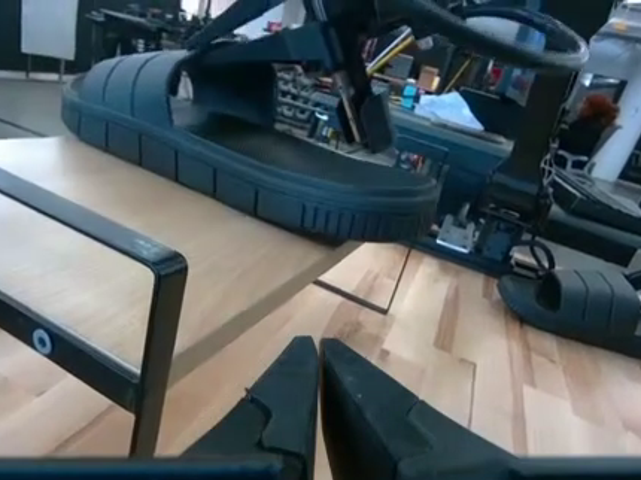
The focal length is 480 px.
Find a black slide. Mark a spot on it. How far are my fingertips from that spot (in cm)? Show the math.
Where the fingertips would meet: pixel (318, 357), depth ~ 11.0 cm
Black slide: pixel (579, 304), depth ~ 52.2 cm
Ahead = object depth - fingertip depth = 52.2 - 11.0 = 41.2 cm
Right of the fingertips ~ 32.3 cm
Down from the fingertips ~ 1.6 cm
Straight-line distance = sqrt(ahead**2 + right**2 + down**2) = sqrt(41.2**2 + 32.3**2 + 1.6**2) = 52.4 cm
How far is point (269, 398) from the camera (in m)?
0.074
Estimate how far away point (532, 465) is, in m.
0.035
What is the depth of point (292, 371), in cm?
8.6
